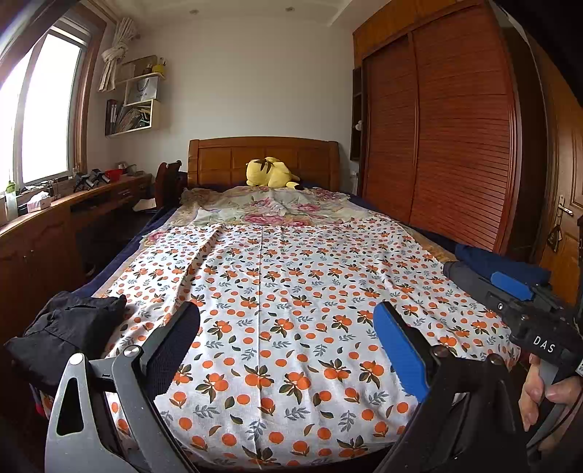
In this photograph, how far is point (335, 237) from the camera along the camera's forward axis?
3.051ft

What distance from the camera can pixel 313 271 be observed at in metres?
0.68

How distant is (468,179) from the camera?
732mm

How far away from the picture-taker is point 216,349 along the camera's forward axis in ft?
1.21

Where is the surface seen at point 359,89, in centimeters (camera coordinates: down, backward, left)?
(-146.9, -165.8, -70.0)

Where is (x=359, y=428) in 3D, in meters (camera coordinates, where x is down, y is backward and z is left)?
(0.261, -0.226, -0.105)

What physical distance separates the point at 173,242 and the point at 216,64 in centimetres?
173.9

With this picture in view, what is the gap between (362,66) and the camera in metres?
1.42

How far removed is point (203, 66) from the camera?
144.8 cm

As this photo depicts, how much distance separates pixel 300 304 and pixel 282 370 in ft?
0.65

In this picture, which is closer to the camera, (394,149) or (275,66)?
(394,149)

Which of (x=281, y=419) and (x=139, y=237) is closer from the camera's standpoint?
(x=281, y=419)

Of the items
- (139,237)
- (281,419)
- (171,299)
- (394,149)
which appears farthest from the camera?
(394,149)

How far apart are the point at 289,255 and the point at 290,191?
94.6cm

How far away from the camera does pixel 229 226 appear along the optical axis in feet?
3.35

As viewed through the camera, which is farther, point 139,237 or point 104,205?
point 104,205

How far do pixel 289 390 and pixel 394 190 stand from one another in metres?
1.41

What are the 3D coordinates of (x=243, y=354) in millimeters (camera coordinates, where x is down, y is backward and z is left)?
(197, -365, 75)

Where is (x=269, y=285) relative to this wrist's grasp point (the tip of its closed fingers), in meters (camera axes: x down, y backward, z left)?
(0.072, -0.461, 0.042)

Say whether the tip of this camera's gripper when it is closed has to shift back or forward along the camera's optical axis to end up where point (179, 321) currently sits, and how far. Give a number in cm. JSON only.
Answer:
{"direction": "back", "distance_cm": 3.9}

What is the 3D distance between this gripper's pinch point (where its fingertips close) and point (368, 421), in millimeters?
275

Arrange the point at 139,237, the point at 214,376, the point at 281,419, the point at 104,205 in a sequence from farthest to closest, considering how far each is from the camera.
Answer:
the point at 104,205
the point at 139,237
the point at 214,376
the point at 281,419

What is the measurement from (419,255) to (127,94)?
2379 mm

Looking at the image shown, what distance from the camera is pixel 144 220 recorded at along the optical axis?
1.29 meters

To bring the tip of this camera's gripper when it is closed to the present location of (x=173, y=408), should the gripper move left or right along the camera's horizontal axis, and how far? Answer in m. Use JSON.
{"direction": "left", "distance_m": 0.165}

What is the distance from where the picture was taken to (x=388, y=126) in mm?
1306

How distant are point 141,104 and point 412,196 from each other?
7.233 ft
